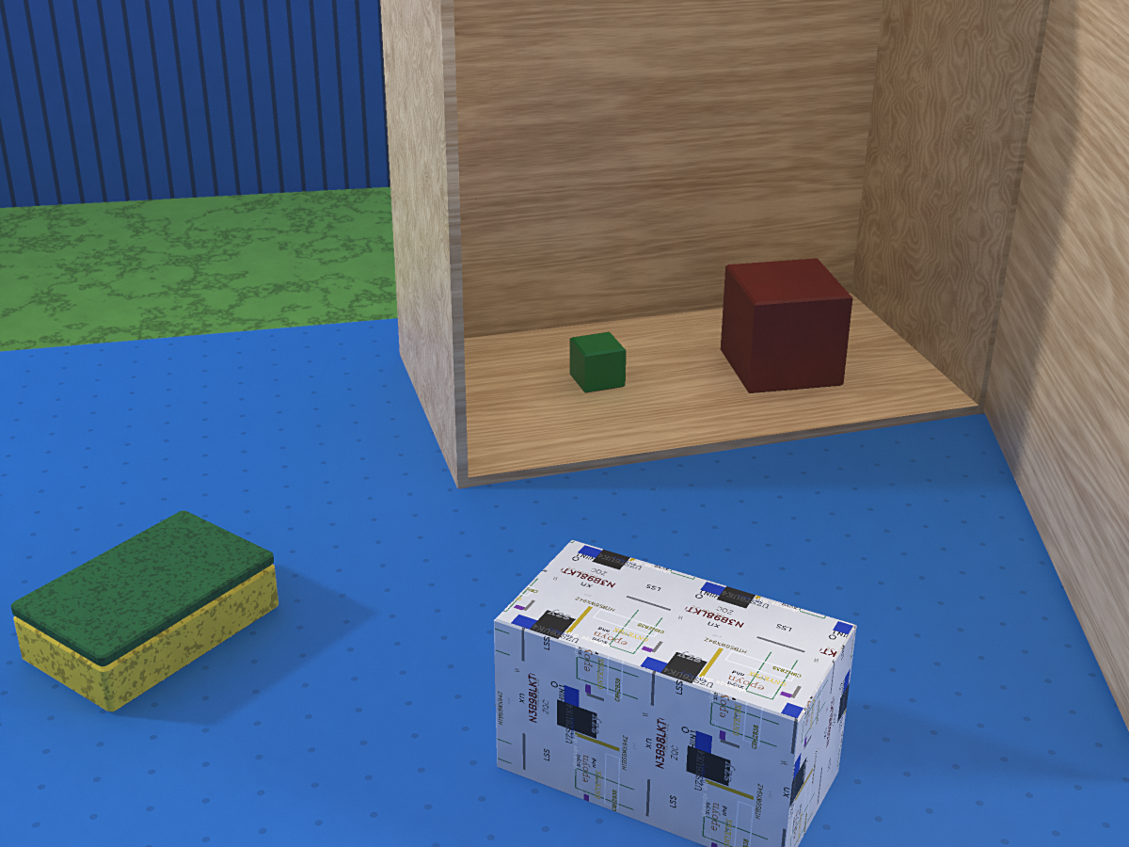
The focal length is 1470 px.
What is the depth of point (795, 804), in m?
0.548
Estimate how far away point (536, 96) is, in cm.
89.3
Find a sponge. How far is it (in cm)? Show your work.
Position in the image: (145, 608)
Opposite edges: (40, 669), (262, 548)
Apparent size = sqrt((262 - 40)^2 + (669 - 548)^2) = 253 px
True size: about 11.1 cm
Depth = focal length * true size / apparent size = 1470 * 11.1 / 253 = 64.5 cm
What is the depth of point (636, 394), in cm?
88.8
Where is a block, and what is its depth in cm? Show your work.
Position in the image: (597, 361)
Opposite edges: (569, 366), (625, 358)
Apparent size = sqrt((625 - 569)^2 + (366 - 358)^2) = 57 px
True size: about 3.5 cm
Depth = focal length * true size / apparent size = 1470 * 3.5 / 57 = 90.3 cm
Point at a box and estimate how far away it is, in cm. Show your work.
Position in the image: (672, 698)
Opposite edges: (494, 649), (840, 753)
Apparent size = sqrt((840 - 494)^2 + (753 - 649)^2) = 361 px
True size: about 14.5 cm
Depth = focal length * true size / apparent size = 1470 * 14.5 / 361 = 59.0 cm
